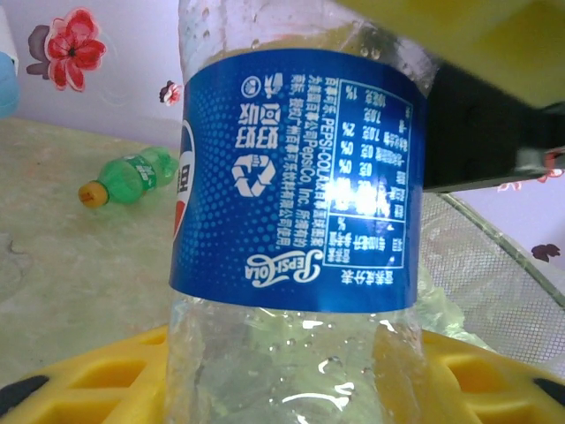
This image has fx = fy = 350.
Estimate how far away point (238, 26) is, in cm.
6.3
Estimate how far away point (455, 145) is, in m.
0.102
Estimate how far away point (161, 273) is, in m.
0.437
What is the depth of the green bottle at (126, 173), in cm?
45.9
